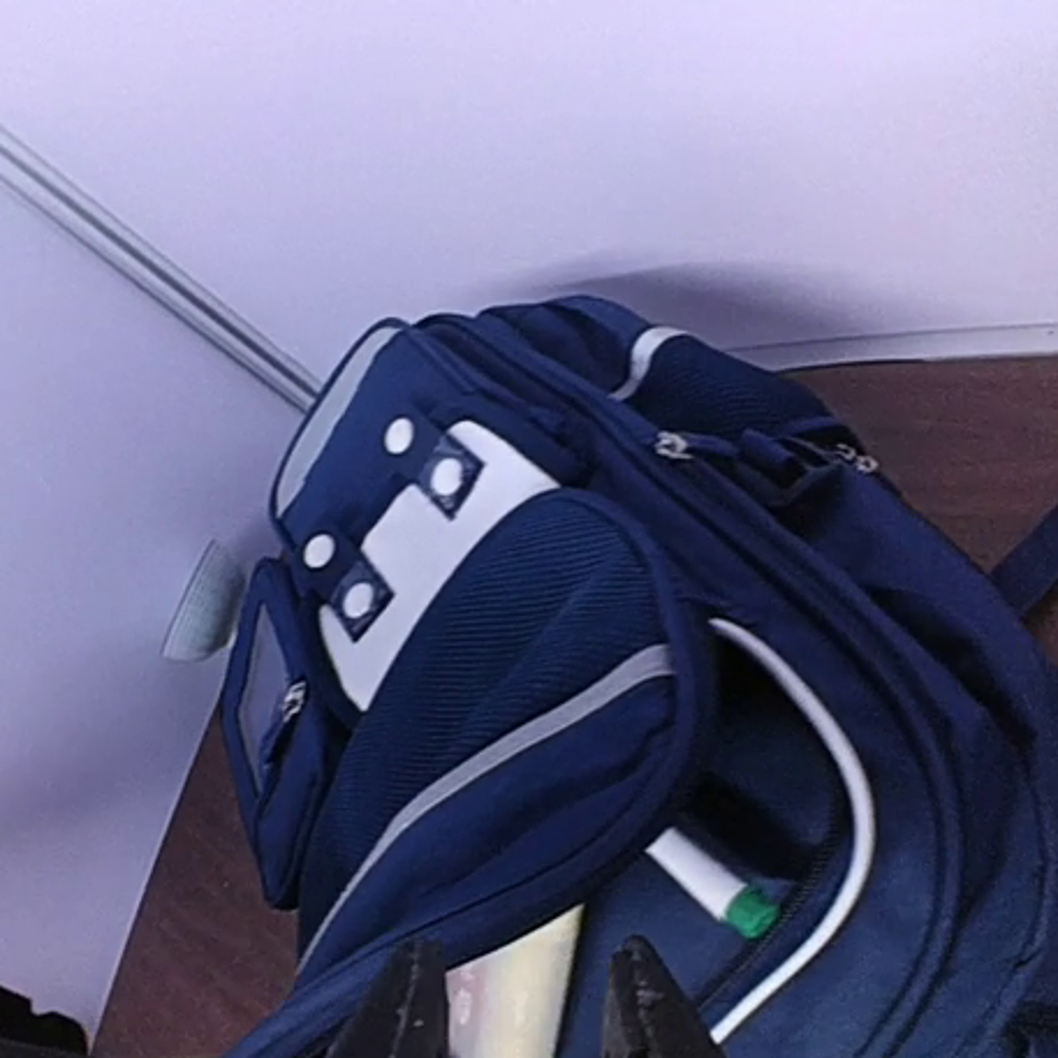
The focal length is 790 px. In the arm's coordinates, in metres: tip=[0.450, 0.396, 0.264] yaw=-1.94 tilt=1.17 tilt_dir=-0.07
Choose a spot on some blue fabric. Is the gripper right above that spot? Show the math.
Blue fabric: at (957, 994)
Going straight down, the gripper lands at: (760, 996)
Error right in the image ~ 0.041 m
Error up in the image ~ -0.008 m
Image right, in the arm's axes = (cos(yaw), sin(yaw)) = (cos(-1.94), sin(-1.94)) = (-0.361, -0.933)
Image up, in the arm's axes = (-sin(yaw), cos(yaw)) = (0.933, -0.361)
Move = error right * image right + error up * image up = 0.041 * (-0.361, -0.933) + (-0.008) * (0.933, -0.361) = (-0.022, -0.035) m
Goal = tip + move = (0.450, 0.396) + (-0.022, -0.035) = (0.428, 0.361) m
Length of the move = sqrt((-0.022)**2 + (-0.035)**2) = 0.041 m
Lined up (within 0.02 m)? 0.041 >= 0.02, so no
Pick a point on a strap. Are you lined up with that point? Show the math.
Strap: at (1045, 556)
Going straight down, the gripper lands at: (760, 996)
Error right in the image ~ 0.116 m
Error up in the image ~ 0.160 m
Image right, in the arm's axes = (cos(yaw), sin(yaw)) = (cos(-1.94), sin(-1.94)) = (-0.361, -0.933)
Image up, in the arm's axes = (-sin(yaw), cos(yaw)) = (0.933, -0.361)
Move = error right * image right + error up * image up = 0.116 * (-0.361, -0.933) + 0.160 * (0.933, -0.361) = (0.107, -0.166) m
Goal = tip + move = (0.450, 0.396) + (0.107, -0.166) = (0.557, 0.230) m
Length of the move = sqrt(0.107**2 + (-0.166)**2) = 0.197 m
Lined up (within 0.02 m)? 0.197 >= 0.02, so no
